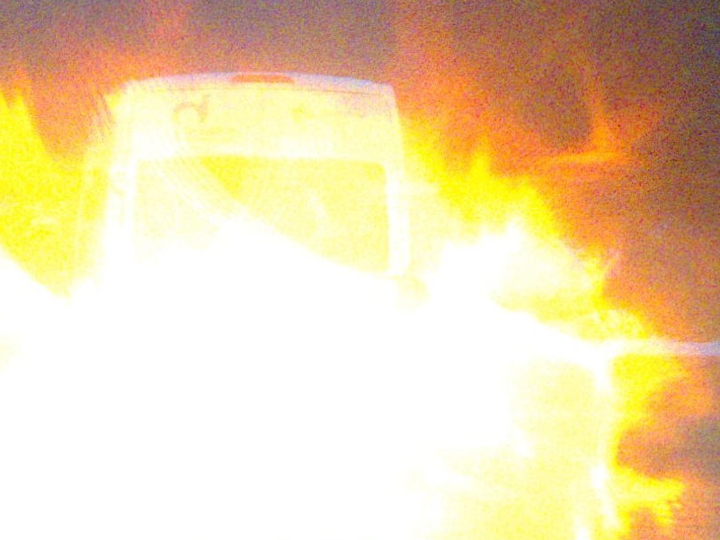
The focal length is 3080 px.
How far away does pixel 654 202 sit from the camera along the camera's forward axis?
198 feet

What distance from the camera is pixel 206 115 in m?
18.9

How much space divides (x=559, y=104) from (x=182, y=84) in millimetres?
41258

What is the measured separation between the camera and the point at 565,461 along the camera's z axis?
1109 centimetres

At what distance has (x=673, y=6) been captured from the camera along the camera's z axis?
58.0 metres

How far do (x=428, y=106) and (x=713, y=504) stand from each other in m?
3.16

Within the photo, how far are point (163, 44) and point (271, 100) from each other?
75 centimetres

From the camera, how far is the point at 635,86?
60.2m

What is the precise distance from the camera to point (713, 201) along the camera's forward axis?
60682 mm

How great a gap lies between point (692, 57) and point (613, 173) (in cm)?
348

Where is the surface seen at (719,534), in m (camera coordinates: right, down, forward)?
(2.09, 1.52, 17.86)

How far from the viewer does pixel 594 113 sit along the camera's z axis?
59562 millimetres

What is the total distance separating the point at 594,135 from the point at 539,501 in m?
49.6

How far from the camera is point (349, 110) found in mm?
19057

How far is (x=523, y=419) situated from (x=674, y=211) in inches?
1964

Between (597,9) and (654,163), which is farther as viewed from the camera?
(654,163)

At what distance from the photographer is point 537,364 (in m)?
11.1

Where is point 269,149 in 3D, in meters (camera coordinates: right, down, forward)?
(-0.56, -0.73, 18.95)

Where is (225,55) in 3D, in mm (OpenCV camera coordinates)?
(-828, -1315, 18991)
